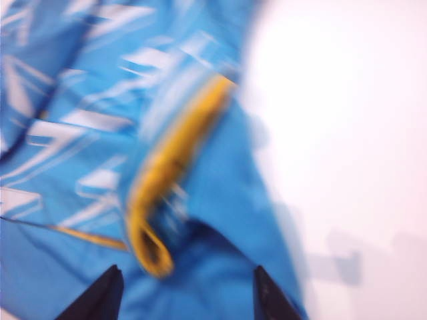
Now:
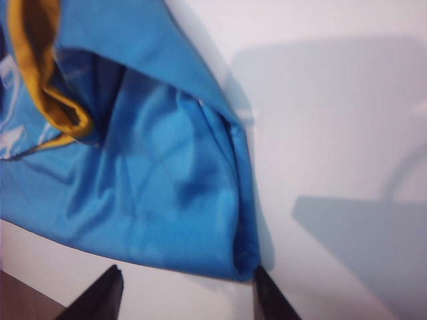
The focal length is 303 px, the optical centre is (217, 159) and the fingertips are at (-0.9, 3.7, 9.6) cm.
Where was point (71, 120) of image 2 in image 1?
[152, 256]
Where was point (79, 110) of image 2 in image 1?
[167, 255]
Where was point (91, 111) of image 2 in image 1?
[174, 256]
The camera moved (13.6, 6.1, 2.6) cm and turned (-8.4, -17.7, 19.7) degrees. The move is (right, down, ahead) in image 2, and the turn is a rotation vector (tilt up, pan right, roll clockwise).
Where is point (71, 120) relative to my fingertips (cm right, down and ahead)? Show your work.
Match in image 1: (152, 256)
Lens distortion: small
Without the rotation = (152, 256) rotated by (8.4, 17.7, -19.7) degrees = (273, 209)
Disparity in x = 273 - 71 = 202 px
Pixels from centre = 273 - 217 = 56 px
Depth = (focal length * move right - pixels from centre * move ahead) / disparity = (303 * 13.6 - 56 * 2.6) / 202 = (4120.8 - 145.6) / 202 = 3975.2 / 202 = 19.7 cm
Right of the camera = (x - centre x) * depth / focal length = (71 - 217) * 19.7 / 303 = -9.5 cm
Down from the camera = (y - centre y) * depth / focal length = (120 - 159) * 19.7 / 303 = -2.5 cm
Offset = (right, down, depth) - fingertips = (-9.5, -2.5, 19.7) - (-0.9, 3.7, 9.6) = (-8.6, -6.2, 10.1) cm
Is that point where the fingertips would close? no
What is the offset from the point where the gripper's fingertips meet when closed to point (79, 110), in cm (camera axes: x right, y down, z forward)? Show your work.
Match in image 1: (167, 255)
Lens distortion: small
Without the rotation = (167, 255) rotated by (8.4, 17.7, -19.7) degrees = (287, 204)
Disparity in x = 287 - 79 = 208 px
Pixels from centre = 287 - 217 = 70 px
Depth = (focal length * move right - pixels from centre * move ahead) / disparity = (303 * 13.6 - 70 * 2.6) / 208 = (4120.8 - 182) / 208 = 3938.8 / 208 = 18.9 cm
Right of the camera = (x - centre x) * depth / focal length = (79 - 217) * 18.9 / 303 = -8.6 cm
Down from the camera = (y - centre y) * depth / focal length = (110 - 159) * 18.9 / 303 = -3.1 cm
Offset = (right, down, depth) - fingertips = (-8.6, -3.1, 18.9) - (-0.9, 3.7, 9.6) = (-7.7, -6.8, 9.3) cm
Is that point where the fingertips would close? no
